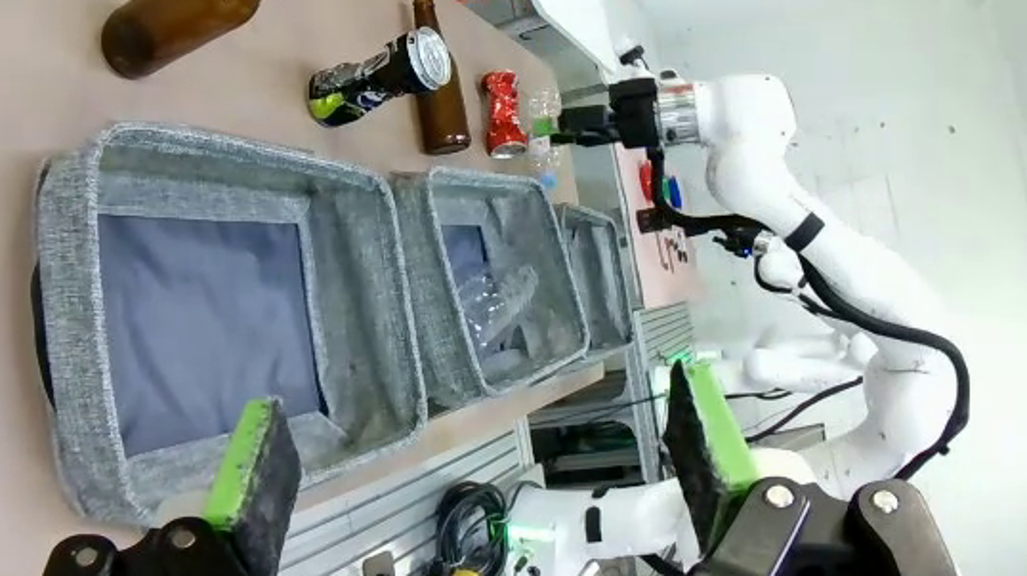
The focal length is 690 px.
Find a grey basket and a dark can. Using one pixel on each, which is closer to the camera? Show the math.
Grey basket: pixel (151, 172), depth ≈ 43.4 cm
Dark can: pixel (415, 63), depth ≈ 56.6 cm
Comparison: 43.4 < 56.6
Closer: grey basket
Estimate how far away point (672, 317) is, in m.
2.598
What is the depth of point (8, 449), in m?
0.314
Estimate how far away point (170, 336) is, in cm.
42.9
